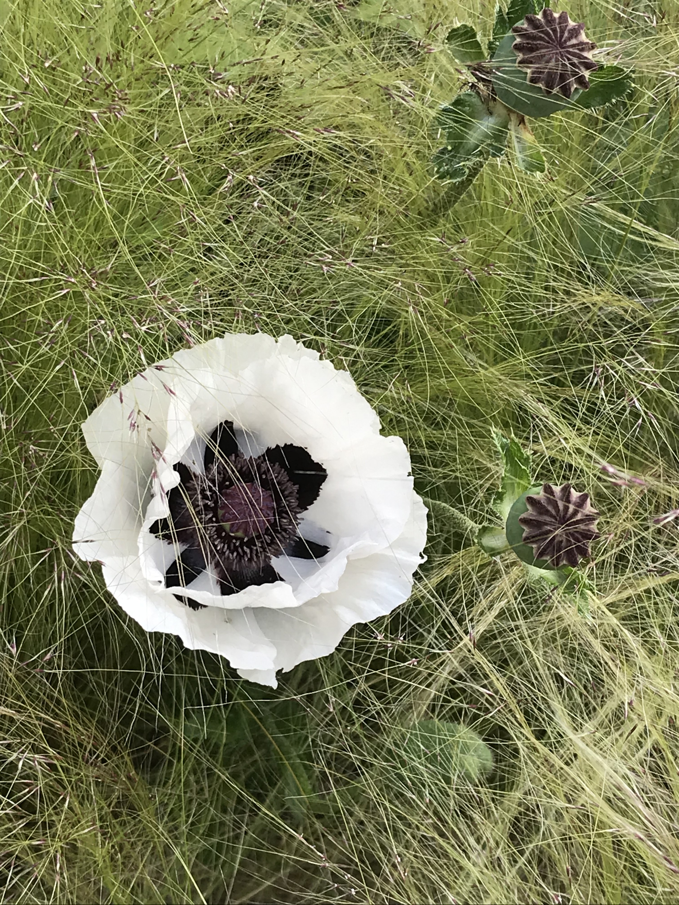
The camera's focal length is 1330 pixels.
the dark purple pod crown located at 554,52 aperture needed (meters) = 0.028
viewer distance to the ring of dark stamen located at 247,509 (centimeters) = 41.0
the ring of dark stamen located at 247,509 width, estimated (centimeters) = 6.0
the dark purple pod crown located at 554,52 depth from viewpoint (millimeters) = 400
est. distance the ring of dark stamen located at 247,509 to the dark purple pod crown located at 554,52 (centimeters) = 16.7
